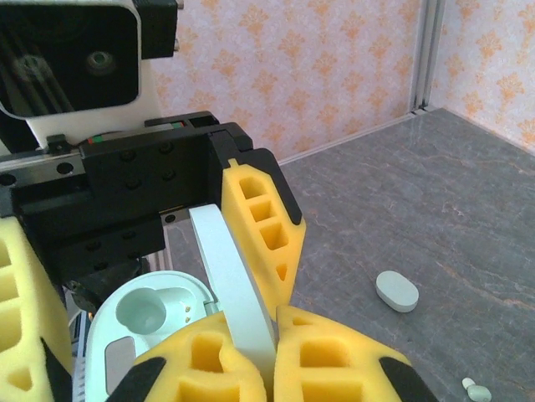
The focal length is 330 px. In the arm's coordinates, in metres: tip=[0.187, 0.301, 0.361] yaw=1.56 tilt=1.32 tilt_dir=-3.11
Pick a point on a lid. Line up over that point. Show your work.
Lid: pixel (234, 276)
Where the gripper would land: (272, 321)
Error right in the picture ≈ -0.004 m
Error up in the picture ≈ -0.002 m
Picture right, in the arm's axes = (cos(yaw), sin(yaw)) = (cos(1.56), sin(1.56)) = (0.011, 1.000)
Picture up, in the arm's axes = (-sin(yaw), cos(yaw)) = (-1.000, 0.011)
Move = error right × picture right + error up × picture up = -0.004 × (0.011, 1.000) + (-0.002) × (-1.000, 0.011) = (0.002, -0.004) m
Goal = tip + move = (0.187, 0.301) + (0.002, -0.004) = (0.189, 0.297) m
Distance to move = √(0.002² + (-0.004)²) = 0.004 m
Lined up already (within 0.02 m)? 0.004 < 0.02, so yes
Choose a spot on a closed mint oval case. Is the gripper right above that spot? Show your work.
Closed mint oval case: pixel (397, 291)
Where the gripper would land: (272, 321)
Error right in the picture ≈ 0.122 m
Error up in the picture ≈ 0.203 m
Picture right, in the arm's axes = (cos(yaw), sin(yaw)) = (cos(1.56), sin(1.56)) = (0.011, 1.000)
Picture up, in the arm's axes = (-sin(yaw), cos(yaw)) = (-1.000, 0.011)
Move = error right × picture right + error up × picture up = 0.122 × (0.011, 1.000) + 0.203 × (-1.000, 0.011) = (-0.202, 0.124) m
Goal = tip + move = (0.187, 0.301) + (-0.202, 0.124) = (-0.015, 0.425) m
Distance to move = √((-0.202)² + 0.124²) = 0.237 m
Lined up (within 0.02 m)? 0.237 ≥ 0.02, so no
